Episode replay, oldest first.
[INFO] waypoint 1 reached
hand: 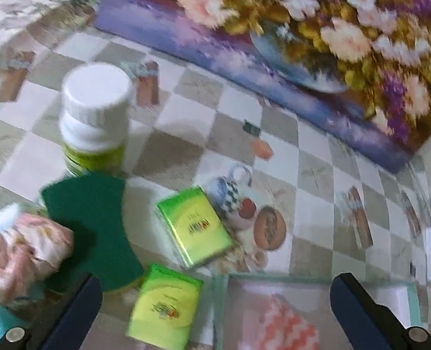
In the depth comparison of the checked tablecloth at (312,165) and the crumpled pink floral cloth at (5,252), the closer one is the crumpled pink floral cloth.
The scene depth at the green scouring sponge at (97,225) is 19.9 centimetres.
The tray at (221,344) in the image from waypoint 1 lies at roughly 19.4 centimetres from the camera.
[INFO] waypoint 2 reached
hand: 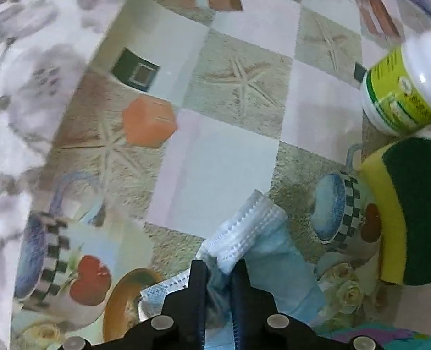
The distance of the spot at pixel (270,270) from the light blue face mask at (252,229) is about 2.2 centimetres.
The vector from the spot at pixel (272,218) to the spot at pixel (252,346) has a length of 6.2 centimetres.
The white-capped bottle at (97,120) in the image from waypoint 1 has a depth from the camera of 17.7 centimetres.
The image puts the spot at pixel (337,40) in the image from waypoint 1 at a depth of 34.0 centimetres.
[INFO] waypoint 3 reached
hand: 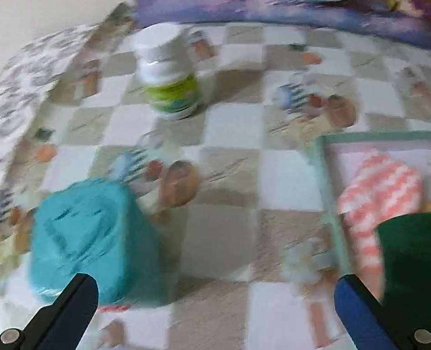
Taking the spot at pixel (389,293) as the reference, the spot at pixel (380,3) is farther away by 20.2 centimetres.
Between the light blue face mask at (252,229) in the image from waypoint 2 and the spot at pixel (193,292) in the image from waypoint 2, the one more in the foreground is the spot at pixel (193,292) in the image from waypoint 2.
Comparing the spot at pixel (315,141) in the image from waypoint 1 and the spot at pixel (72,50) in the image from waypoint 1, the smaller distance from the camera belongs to the spot at pixel (72,50) in the image from waypoint 1.
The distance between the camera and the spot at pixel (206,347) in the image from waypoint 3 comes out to 18.5 centimetres.
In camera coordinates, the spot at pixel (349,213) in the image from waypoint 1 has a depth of 34.9 centimetres.
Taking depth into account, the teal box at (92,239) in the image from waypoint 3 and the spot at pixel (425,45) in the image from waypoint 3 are 57.9 centimetres apart.
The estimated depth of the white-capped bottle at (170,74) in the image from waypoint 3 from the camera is 26.1 centimetres.
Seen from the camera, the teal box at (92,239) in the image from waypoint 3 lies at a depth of 14.9 centimetres.
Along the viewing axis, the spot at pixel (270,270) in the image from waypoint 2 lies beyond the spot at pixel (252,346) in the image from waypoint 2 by 5.6 centimetres.
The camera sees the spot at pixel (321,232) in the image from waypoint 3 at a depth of 22.6 centimetres.
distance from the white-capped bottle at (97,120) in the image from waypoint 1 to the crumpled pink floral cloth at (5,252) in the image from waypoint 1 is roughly 11.1 centimetres
